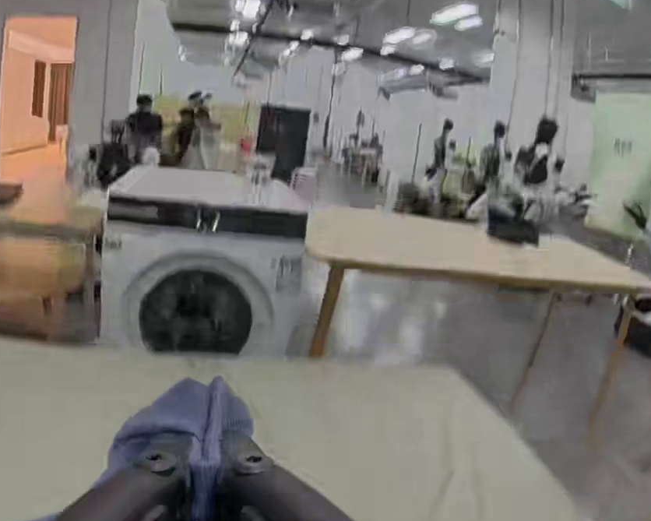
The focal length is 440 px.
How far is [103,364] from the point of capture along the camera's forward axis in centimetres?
79.9

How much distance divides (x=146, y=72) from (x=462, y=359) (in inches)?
229.22

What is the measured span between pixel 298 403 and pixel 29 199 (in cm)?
120.6

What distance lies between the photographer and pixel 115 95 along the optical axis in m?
5.209

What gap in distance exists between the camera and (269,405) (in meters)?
0.794

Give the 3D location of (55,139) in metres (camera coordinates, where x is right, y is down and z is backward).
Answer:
(-3.927, -1.828, -5.532)

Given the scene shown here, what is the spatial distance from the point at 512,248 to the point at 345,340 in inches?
45.81

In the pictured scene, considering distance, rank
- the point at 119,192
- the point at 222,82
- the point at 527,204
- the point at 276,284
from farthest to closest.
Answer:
1. the point at 222,82
2. the point at 527,204
3. the point at 276,284
4. the point at 119,192

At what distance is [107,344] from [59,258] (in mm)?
696

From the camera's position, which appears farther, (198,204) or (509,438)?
(198,204)

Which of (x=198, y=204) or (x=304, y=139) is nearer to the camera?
(x=198, y=204)

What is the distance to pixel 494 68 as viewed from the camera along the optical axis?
6.131m

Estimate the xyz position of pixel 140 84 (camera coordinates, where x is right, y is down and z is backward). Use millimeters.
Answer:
(-2571, -2582, -5662)

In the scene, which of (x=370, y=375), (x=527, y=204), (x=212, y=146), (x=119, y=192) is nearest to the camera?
(x=370, y=375)

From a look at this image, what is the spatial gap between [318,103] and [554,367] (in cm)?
646.5

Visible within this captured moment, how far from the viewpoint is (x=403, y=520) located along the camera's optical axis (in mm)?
588

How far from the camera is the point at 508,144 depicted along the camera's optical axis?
4.959m

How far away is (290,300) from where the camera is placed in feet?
4.377

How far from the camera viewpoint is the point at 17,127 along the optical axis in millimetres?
5157

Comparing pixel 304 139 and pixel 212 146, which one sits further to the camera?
pixel 304 139

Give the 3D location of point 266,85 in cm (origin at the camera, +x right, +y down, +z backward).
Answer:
(-94.8, -314.6, -753.3)

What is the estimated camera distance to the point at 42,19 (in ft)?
14.900

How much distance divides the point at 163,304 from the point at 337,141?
6840mm
